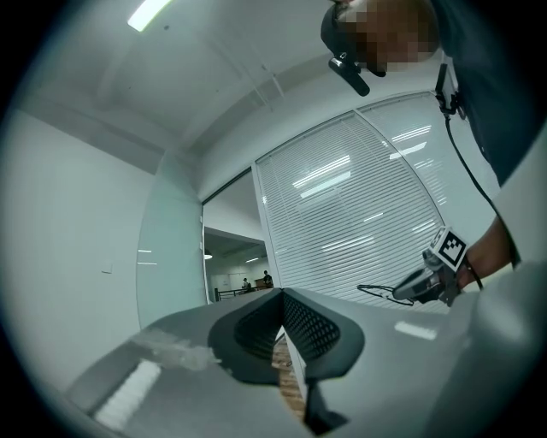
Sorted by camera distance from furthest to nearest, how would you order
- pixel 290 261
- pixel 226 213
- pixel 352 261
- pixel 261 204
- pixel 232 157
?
1. pixel 226 213
2. pixel 232 157
3. pixel 261 204
4. pixel 290 261
5. pixel 352 261

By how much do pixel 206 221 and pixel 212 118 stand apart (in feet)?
4.623

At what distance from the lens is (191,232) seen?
4.238ft

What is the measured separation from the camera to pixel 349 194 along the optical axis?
74.6cm

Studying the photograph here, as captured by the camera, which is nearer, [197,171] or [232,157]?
[232,157]

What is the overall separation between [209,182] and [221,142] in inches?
26.92

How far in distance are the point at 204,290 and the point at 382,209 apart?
5.530ft

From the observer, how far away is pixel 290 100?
3.818ft

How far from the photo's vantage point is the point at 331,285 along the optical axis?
669mm

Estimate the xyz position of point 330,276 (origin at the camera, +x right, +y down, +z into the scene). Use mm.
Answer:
(322, 329, 685)

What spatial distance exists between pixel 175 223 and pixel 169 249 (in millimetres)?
279

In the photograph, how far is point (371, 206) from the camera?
667mm

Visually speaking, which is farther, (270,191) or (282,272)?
(270,191)

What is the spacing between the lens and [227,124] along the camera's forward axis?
153.1cm

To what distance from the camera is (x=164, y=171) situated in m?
1.185

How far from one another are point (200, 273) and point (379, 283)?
1531mm

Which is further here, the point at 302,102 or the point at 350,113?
the point at 302,102

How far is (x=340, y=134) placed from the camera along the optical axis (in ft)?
2.810

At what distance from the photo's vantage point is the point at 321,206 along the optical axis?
813 millimetres

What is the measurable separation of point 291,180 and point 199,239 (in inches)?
46.51

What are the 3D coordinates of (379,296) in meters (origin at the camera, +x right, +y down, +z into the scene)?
(0.566, 0.415, 0.529)

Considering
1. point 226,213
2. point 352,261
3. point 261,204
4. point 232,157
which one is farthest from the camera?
point 226,213

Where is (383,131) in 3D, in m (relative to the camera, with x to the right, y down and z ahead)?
(0.815, -0.673, 0.684)
